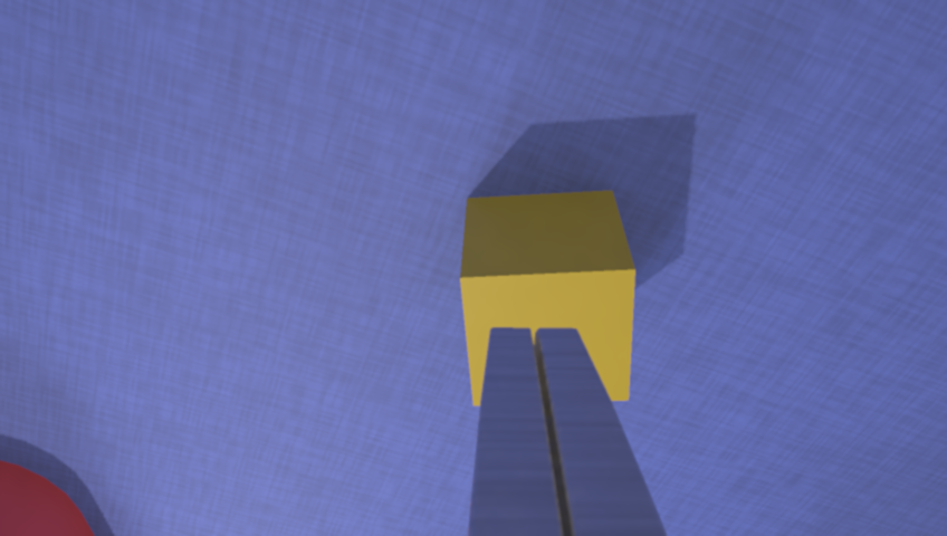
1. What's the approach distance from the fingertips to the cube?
65 mm
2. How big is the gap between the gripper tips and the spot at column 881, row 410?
200 mm
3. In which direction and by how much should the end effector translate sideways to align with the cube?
right by 10 mm
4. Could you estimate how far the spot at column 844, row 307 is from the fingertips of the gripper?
163 mm
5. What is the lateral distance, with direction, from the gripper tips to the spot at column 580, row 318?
right by 19 mm
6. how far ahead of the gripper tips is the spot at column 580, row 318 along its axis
65 mm
